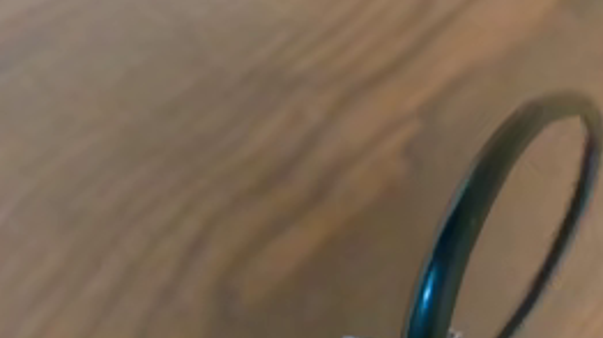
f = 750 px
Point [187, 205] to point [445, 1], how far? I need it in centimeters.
17.2 centimeters

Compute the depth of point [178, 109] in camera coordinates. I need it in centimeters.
37.5 centimeters

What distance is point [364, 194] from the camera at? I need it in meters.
0.336 meters

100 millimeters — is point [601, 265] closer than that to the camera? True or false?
false

